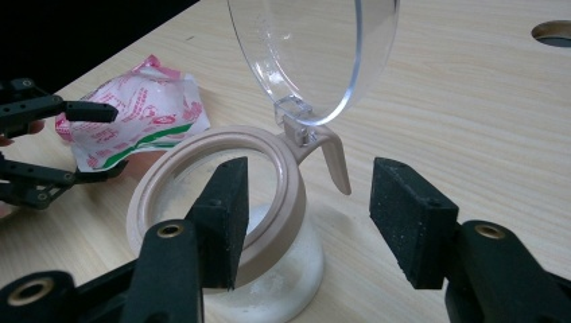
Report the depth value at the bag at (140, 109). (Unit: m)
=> Depth: 0.279 m.
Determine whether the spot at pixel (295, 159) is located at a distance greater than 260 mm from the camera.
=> no
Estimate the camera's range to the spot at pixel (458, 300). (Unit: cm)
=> The depth is 6.6 cm.
